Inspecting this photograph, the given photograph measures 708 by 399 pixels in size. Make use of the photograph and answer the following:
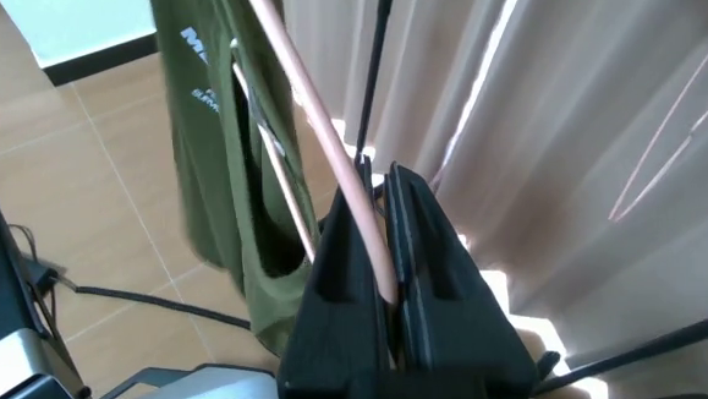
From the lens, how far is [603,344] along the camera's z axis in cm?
99.6

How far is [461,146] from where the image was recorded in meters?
1.031

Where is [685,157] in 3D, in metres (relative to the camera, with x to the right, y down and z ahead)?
(0.524, -0.067, 0.620)

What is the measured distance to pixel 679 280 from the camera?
74.4 cm

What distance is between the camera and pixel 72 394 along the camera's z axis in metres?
0.370

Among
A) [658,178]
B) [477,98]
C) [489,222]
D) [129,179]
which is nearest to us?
[658,178]

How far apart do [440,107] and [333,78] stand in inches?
19.61

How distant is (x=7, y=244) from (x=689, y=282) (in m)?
1.048

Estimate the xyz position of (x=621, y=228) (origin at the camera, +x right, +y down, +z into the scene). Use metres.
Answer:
(0.530, 0.057, 0.779)

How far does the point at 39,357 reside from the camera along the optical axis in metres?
0.365

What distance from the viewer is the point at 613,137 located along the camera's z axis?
70.8cm

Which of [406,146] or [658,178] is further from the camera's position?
[406,146]

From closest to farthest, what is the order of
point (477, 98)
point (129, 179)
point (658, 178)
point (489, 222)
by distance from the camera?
point (658, 178) < point (477, 98) < point (489, 222) < point (129, 179)

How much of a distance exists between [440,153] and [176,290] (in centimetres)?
89.6

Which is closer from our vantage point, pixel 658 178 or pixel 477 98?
pixel 658 178

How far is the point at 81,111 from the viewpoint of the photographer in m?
1.598

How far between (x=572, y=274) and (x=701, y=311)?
25.3 cm

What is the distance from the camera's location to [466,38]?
81.5 cm

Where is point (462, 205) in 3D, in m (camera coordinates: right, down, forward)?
(0.324, 0.016, 1.177)

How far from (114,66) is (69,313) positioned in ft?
3.674

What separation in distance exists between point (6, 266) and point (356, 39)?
966 millimetres

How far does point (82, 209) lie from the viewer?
1.364 m
